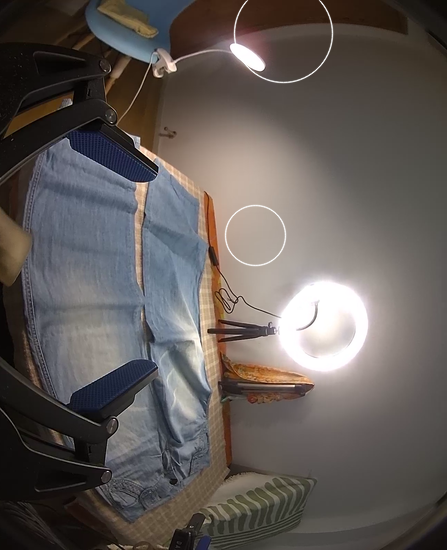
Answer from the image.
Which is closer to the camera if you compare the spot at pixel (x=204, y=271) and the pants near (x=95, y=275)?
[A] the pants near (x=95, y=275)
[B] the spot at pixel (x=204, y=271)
A

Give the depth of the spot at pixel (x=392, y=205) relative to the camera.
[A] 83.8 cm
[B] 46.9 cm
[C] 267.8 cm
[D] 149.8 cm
B

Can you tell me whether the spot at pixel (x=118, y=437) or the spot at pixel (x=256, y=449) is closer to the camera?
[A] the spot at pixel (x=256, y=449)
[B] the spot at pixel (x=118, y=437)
B

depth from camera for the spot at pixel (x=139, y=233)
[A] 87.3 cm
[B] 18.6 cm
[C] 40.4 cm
C

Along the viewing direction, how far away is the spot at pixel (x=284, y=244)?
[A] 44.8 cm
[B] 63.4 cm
B

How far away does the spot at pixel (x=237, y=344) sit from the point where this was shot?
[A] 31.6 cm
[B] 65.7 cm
B

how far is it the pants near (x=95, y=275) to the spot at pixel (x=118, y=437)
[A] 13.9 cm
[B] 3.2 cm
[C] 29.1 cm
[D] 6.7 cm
C

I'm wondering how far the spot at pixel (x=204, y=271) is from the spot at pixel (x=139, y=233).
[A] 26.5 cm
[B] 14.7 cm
A

